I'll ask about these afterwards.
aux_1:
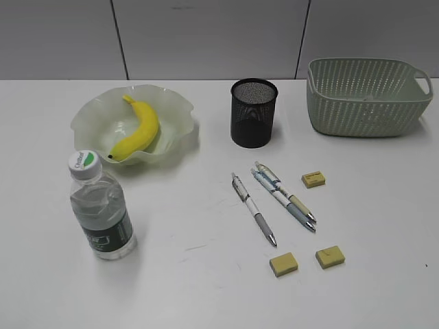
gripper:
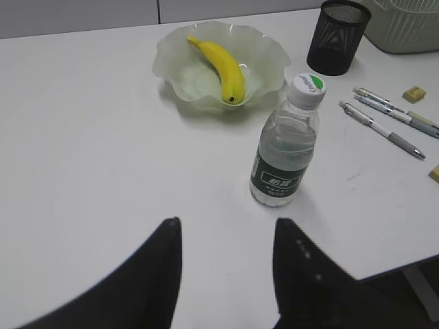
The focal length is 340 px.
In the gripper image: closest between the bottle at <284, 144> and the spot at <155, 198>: the bottle at <284, 144>
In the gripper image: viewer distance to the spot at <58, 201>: 399 millimeters
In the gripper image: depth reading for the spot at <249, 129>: 496 millimeters
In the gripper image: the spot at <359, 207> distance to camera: 417 millimeters
